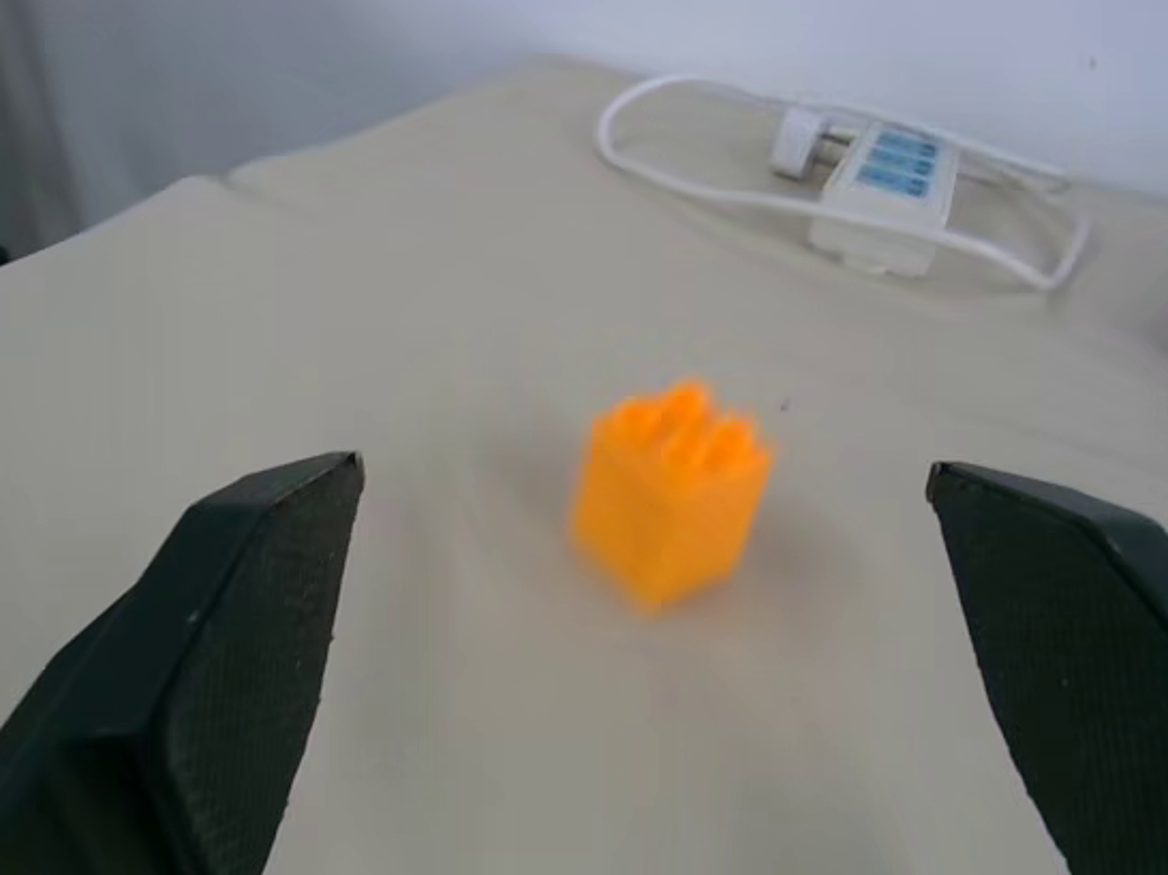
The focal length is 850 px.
Let me know whether the cube exceeds 2 cm in width.
Answer:
yes
